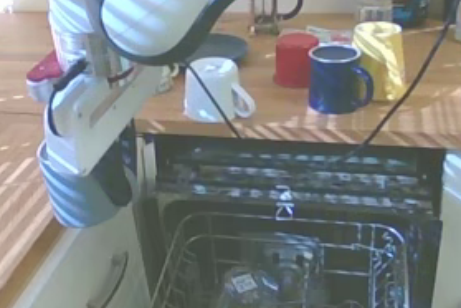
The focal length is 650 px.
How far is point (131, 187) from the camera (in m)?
0.737
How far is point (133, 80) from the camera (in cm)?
69.3
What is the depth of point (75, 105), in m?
0.597
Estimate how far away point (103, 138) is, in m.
0.647
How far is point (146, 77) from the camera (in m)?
0.720
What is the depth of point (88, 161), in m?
0.626
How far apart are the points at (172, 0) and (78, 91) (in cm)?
17.6
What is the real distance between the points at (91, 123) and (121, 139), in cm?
7.8
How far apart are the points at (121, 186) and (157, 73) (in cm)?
13.4
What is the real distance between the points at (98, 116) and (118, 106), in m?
0.036
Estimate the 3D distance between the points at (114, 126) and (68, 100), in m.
0.079
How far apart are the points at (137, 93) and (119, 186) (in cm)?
11.0
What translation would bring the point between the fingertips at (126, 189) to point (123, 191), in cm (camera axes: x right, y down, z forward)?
-0.3, 0.0, -1.1
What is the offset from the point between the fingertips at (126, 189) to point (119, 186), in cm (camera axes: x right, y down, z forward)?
-0.7, -0.6, -1.6
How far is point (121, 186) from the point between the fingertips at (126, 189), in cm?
1.9
